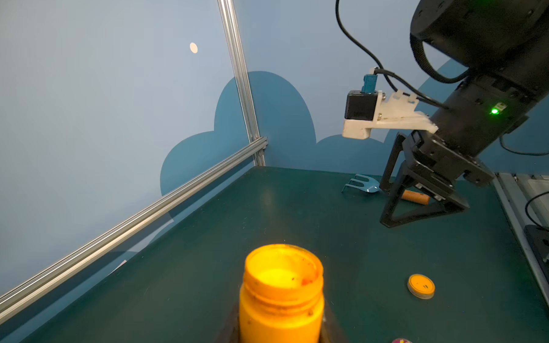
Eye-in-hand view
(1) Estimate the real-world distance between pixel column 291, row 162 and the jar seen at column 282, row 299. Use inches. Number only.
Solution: 28.9
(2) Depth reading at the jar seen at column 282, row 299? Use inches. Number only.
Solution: 2.3
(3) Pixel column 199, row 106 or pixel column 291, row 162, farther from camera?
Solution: pixel column 291, row 162
